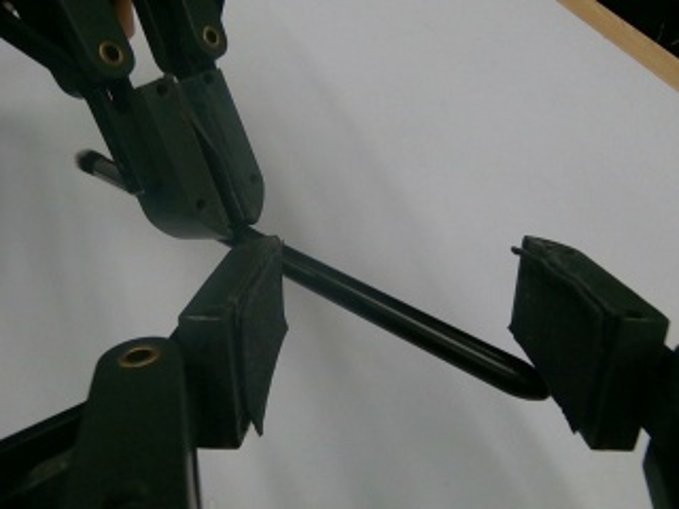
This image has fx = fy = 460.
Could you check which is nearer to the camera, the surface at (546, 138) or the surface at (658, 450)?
The surface at (658, 450).

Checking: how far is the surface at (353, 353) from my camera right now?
20.4 cm.

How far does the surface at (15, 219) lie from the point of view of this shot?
22.8 cm.

